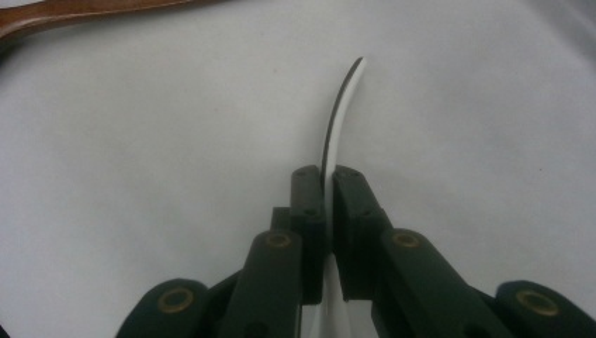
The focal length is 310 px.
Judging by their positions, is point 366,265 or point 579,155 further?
point 579,155

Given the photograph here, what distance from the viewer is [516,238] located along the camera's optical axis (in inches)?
4.43

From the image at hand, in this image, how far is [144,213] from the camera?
0.123 metres

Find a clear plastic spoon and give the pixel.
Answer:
[335, 127]

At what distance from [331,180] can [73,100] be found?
0.110 m

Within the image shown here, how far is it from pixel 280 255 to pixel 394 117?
0.075 meters

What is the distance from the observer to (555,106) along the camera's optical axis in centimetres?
11.1

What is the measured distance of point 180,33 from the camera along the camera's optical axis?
12.0 cm

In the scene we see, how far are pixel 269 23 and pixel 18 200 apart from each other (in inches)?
4.98

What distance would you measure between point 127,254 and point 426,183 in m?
0.122

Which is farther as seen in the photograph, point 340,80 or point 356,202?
point 340,80

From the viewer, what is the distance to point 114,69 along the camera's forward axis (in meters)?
0.122

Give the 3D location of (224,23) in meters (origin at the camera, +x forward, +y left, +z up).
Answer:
(0.119, 0.029, 0.057)

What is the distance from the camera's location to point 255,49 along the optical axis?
0.118m

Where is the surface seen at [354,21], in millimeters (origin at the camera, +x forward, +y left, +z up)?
(115, -22, 56)

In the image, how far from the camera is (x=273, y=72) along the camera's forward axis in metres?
0.118

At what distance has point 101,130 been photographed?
123mm
